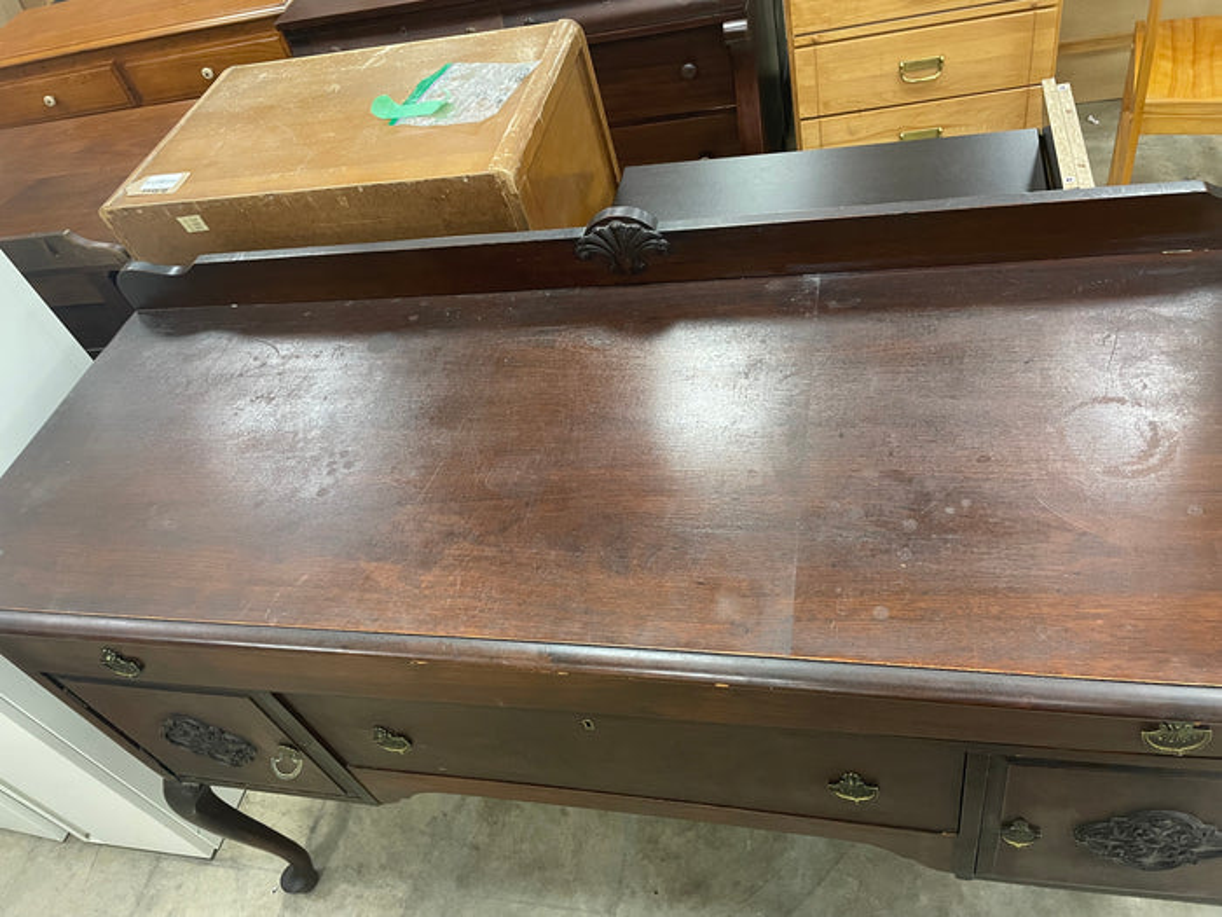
Is the carved shell ornament seen at (622, 240) nearer the camera than the cabriole leg seen at (240, 830) is? (Y/N)
Answer: Y
distance camera the spot at (1027, 210)
Use m.
Answer: Somewhere near 1.59 m.
Is the spot at (512, 544) more distant from the camera than 3 m? (Y/N)
Answer: N
Not the pixel distance, the real one: how far is the cabriole leg seen at (240, 830) from the carved shell ornament seen at (622, 240)? Use m.
Answer: They're about 1.17 m apart.
Give the depth of the spot at (795, 179) relative to the camera. Use m.
Answer: About 2.02 m from the camera.
Estimate the real-world distance between the spot at (512, 544) and the spot at (795, 179). Use m.
Answer: I'd say 0.88 m.
